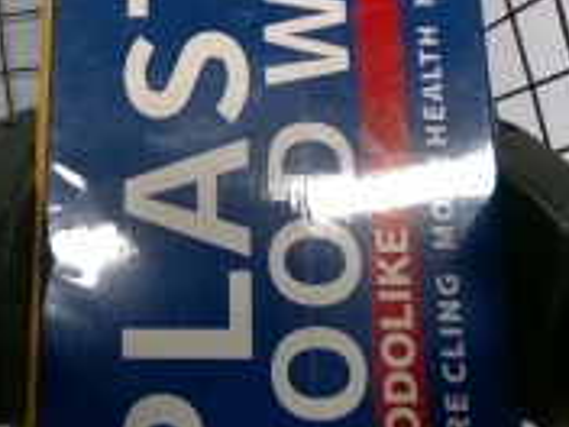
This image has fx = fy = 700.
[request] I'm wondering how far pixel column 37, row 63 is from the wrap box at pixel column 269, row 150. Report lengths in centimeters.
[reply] 10.0 cm
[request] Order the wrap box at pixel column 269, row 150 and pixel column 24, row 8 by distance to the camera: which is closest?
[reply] The wrap box at pixel column 269, row 150
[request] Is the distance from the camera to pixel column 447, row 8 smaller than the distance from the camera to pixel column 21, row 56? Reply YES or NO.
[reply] YES
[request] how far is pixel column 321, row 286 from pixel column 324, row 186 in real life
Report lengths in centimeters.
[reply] 1.1 cm
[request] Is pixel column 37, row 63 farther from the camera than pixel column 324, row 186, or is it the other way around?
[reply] Pixel column 37, row 63
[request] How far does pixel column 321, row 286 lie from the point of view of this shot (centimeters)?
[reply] 7.7 cm
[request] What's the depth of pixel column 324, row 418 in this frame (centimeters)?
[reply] 7.6 cm
